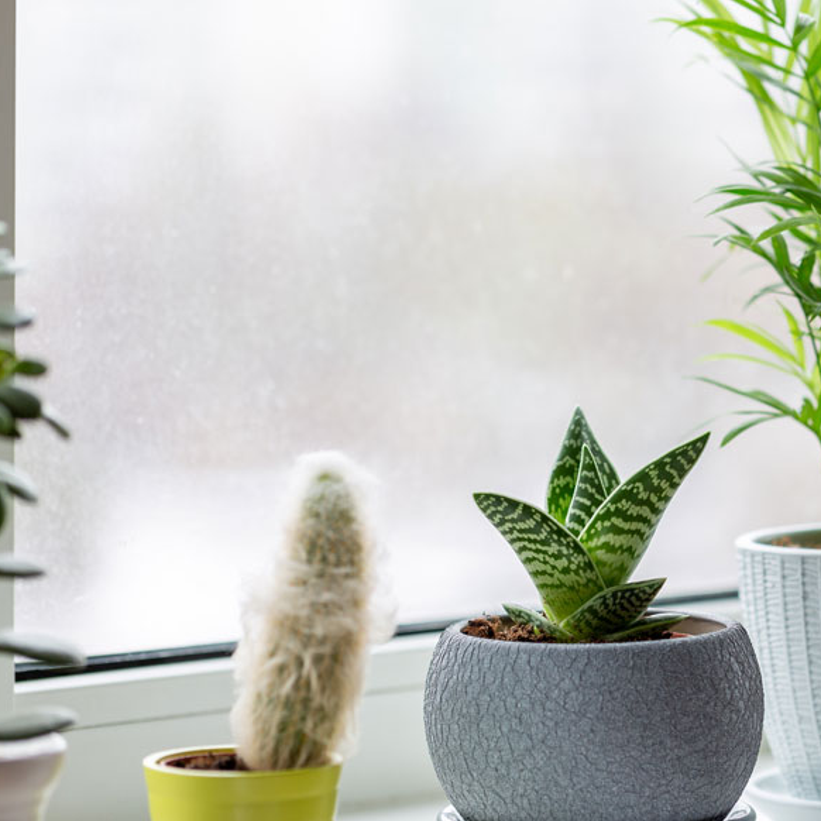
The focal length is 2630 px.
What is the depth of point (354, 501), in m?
0.971
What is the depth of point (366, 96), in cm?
121.1
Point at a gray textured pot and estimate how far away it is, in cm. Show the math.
Position in the image: (594, 730)
Edge pixels: (425, 737), (761, 720)
Apparent size = sqrt((761 - 425)^2 + (737 - 720)^2) = 336 px
Real size: about 12.9 cm
Depth = focal length * real size / apparent size = 2630 * 12.9 / 336 = 101.0 cm
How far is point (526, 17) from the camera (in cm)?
125.8
